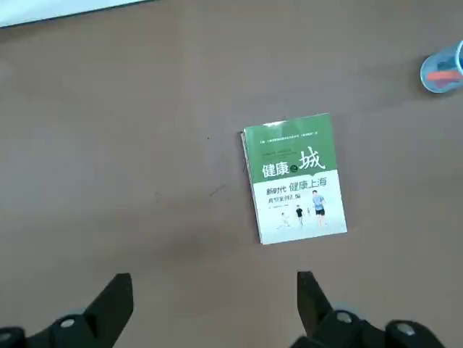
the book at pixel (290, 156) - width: 174 mm
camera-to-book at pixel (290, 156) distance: 557 mm
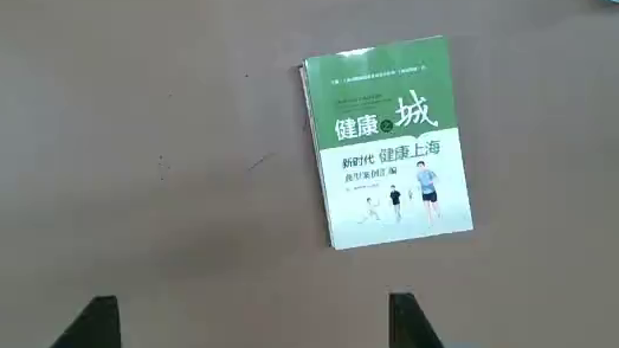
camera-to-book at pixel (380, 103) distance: 557 mm
